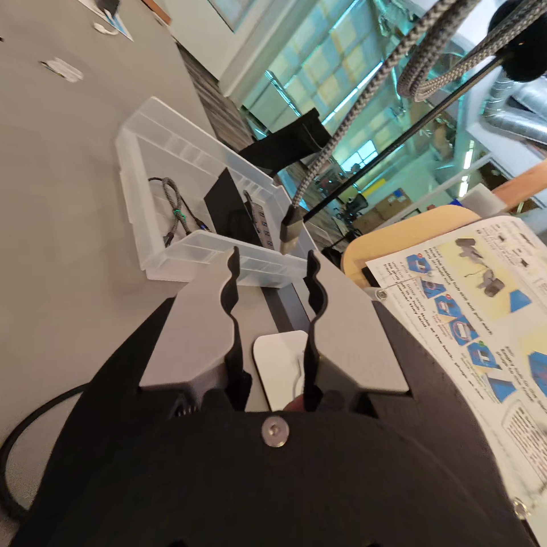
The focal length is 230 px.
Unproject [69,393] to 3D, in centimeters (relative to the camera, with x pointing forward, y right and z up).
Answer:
(15.9, -14.1, -8.3)

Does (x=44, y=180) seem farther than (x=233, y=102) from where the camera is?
No

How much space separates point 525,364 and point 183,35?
17.848 feet

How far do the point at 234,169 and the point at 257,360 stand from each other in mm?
320

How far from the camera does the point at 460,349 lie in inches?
9.57

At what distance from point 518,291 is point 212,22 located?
5.414 metres

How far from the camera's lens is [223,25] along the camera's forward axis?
12.310 feet

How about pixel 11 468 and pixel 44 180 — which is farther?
pixel 44 180

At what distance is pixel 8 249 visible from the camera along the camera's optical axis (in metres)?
0.180

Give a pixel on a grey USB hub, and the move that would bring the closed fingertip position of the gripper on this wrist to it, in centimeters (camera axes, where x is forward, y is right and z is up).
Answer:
(262, 222), offset (30.6, -2.3, 8.8)

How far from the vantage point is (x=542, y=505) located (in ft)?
0.605

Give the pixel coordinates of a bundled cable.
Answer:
[177, 207]

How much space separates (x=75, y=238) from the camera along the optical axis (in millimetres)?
222

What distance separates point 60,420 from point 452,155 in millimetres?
6000

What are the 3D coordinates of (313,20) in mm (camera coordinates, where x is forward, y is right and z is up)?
(4164, 731, 4582)

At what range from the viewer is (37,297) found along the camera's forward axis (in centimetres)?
17.7

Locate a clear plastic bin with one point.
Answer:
(142,189)

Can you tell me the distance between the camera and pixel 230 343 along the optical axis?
0.241 feet

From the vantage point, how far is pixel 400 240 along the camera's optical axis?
29.5cm

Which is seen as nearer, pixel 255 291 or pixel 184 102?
pixel 255 291
